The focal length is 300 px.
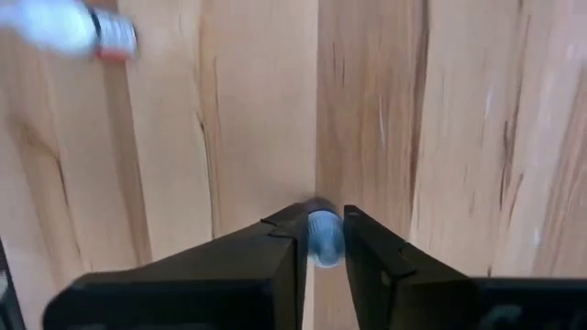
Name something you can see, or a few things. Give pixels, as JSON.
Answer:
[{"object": "bluish cap", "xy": [323, 239]}]

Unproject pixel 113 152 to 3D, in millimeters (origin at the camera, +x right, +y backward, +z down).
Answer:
(-96, -152, -7)

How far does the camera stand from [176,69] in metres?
0.136

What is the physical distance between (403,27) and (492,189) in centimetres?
8.0

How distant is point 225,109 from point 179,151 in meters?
0.033

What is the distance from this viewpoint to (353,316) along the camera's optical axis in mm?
155

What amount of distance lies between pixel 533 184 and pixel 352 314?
105 millimetres

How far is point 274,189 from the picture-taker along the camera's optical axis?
144mm

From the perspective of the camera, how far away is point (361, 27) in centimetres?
12.1

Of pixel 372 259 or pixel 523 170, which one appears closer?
pixel 372 259

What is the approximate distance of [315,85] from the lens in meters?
0.129

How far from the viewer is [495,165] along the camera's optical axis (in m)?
0.127

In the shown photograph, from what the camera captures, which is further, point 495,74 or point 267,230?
point 495,74

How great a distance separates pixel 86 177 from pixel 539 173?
220mm

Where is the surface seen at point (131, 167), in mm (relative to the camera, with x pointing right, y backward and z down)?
(-87, -153, 1)

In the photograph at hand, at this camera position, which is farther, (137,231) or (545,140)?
(137,231)

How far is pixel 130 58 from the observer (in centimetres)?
13.8

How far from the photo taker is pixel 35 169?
16.2cm
